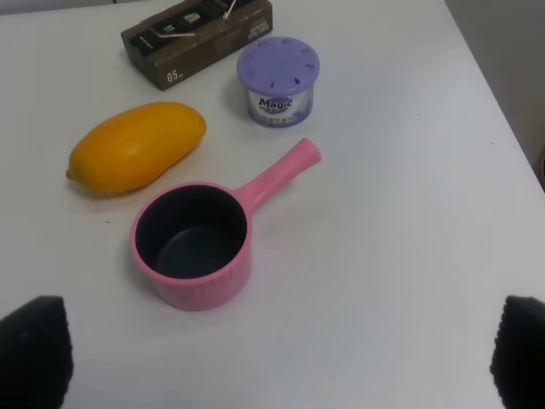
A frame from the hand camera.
The true width of the container is 0.066 m.
As far as I can tell, the container is 0.455 m from the camera.
